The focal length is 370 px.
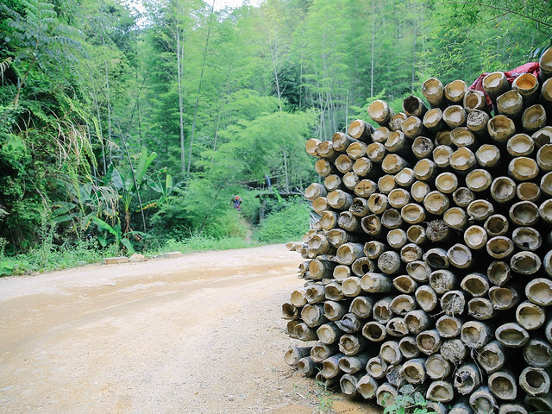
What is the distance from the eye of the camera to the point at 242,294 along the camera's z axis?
5580mm

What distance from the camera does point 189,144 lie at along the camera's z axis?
1353 cm

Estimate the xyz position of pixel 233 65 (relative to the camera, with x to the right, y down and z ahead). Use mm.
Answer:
(-1352, -4487, 11666)

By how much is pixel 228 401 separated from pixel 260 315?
74.2 inches

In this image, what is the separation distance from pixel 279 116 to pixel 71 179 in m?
5.89

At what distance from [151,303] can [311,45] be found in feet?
38.0

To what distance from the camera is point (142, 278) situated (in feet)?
21.6

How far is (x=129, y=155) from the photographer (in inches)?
447

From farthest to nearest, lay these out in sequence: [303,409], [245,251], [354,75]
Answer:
[354,75], [245,251], [303,409]

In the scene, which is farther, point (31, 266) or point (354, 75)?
point (354, 75)

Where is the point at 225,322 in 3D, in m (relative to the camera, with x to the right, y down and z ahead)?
(-0.60, 1.37, 4.39)

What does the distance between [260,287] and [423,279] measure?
3.79 m

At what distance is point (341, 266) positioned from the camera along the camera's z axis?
2938mm

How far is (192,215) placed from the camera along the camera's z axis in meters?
11.5

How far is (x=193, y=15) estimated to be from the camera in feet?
37.9

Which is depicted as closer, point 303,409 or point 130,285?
point 303,409

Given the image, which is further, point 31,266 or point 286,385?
point 31,266

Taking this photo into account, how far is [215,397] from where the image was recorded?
2798 mm

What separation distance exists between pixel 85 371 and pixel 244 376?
138 cm

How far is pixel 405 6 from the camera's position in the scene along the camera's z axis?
44.6ft

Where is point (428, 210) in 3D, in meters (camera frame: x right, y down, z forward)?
(1.04, 0.02, 2.54)

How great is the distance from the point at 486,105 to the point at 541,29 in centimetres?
324

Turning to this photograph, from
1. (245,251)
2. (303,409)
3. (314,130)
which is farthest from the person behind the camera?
(314,130)
